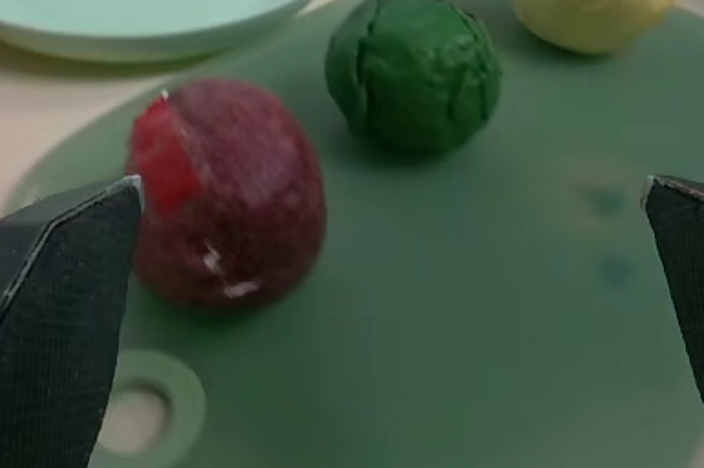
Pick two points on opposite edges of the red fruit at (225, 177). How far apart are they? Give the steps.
Real size ~ 6.0 cm
Edges: (216, 79), (237, 308)
Size in pixels = sqrt((237 - 216)**2 + (308 - 79)**2) = 230 px
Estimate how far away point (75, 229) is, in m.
0.079
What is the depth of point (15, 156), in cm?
24.1
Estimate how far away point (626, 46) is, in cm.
32.3
